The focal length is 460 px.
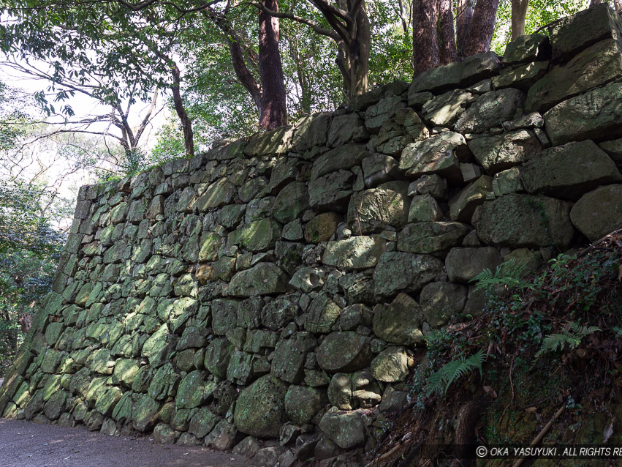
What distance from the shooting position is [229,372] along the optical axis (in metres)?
4.55

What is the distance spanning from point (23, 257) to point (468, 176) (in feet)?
44.6

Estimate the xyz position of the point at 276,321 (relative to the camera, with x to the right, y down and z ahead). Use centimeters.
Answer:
(-32, 83, 437)

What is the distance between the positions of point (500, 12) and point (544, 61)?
7.34 metres

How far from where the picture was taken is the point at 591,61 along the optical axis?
3168 millimetres

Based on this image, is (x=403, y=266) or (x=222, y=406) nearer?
(x=403, y=266)

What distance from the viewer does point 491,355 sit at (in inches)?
103

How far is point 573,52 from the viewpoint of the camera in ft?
10.9

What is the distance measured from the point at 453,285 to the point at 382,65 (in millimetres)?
5667

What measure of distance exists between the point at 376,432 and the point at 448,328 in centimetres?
88

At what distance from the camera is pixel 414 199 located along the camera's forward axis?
374cm

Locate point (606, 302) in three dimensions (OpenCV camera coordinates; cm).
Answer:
(156, 36, 239)

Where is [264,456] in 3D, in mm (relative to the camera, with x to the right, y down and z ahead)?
(-370, 1799, 3770)

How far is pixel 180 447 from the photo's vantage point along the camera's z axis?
4.46 metres

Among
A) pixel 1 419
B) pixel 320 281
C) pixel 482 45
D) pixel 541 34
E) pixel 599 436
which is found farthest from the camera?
pixel 1 419

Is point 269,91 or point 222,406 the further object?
point 269,91

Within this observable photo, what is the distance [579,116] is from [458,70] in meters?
1.13

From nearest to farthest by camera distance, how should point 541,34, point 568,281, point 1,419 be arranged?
point 568,281
point 541,34
point 1,419

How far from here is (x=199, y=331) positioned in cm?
510

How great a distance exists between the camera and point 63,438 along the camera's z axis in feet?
17.7

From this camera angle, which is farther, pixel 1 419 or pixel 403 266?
pixel 1 419

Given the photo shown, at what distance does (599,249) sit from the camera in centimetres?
264

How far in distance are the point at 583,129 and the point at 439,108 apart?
1.17 metres
